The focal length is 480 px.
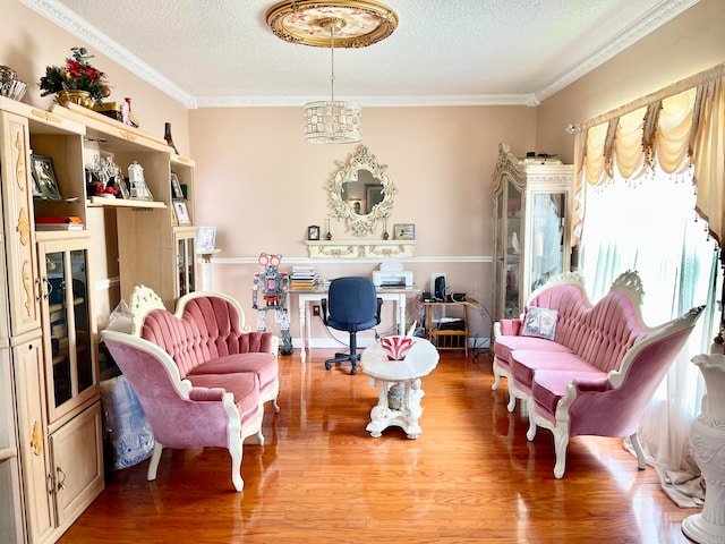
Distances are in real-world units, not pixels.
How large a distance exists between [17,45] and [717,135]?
12.8ft

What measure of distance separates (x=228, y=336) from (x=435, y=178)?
2.98m

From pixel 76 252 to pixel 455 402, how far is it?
298 cm

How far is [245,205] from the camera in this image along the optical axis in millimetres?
5465

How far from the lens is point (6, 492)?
6.84 feet

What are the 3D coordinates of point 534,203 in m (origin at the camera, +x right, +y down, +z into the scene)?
(1.62, -0.65, 4.51)

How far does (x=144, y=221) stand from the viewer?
145 inches

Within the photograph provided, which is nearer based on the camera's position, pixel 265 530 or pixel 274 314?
pixel 265 530

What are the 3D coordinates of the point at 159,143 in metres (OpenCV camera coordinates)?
(-1.50, -0.95, 3.51)

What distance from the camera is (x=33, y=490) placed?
216 centimetres

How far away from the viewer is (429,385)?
4.39 meters

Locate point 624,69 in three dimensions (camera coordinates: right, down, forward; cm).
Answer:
(198, -152, 359)

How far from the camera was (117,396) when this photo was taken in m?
2.92

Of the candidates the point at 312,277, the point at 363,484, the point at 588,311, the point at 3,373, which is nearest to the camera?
the point at 3,373

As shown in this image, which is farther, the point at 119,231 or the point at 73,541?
the point at 119,231

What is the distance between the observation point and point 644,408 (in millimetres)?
2885

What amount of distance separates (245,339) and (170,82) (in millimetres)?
2683

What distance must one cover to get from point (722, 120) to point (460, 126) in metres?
3.12

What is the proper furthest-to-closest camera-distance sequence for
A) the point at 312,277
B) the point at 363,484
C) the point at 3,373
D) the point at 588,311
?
the point at 312,277 > the point at 588,311 > the point at 363,484 > the point at 3,373

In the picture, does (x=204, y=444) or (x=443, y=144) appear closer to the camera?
(x=204, y=444)

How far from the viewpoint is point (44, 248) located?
223cm

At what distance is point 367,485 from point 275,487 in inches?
20.9

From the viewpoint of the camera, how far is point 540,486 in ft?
9.00
